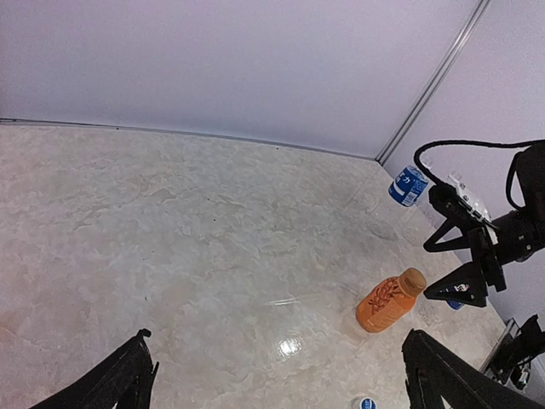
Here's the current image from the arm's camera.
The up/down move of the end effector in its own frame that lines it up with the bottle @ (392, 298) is 8.1 inches down.
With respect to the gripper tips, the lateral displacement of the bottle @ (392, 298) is 6.7 inches to the right.
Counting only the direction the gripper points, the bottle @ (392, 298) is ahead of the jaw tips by 9.1 inches.
